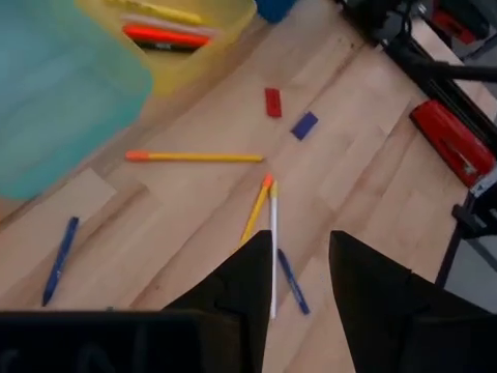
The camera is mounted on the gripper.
[request] Which way should the yellow stick at (135, 155) slide to get closer to the centre of the photo, right or left?
[reply] right
[request] Between the yellow stick at (135, 155) and the image centre, which has the larger pixel x-coordinate, the object or the centre?
[reply] the centre
[request] A person stands in front of the camera, facing it. Which of their hands, right or left, is nearer to the dark pen at (57, 269)?
[reply] right
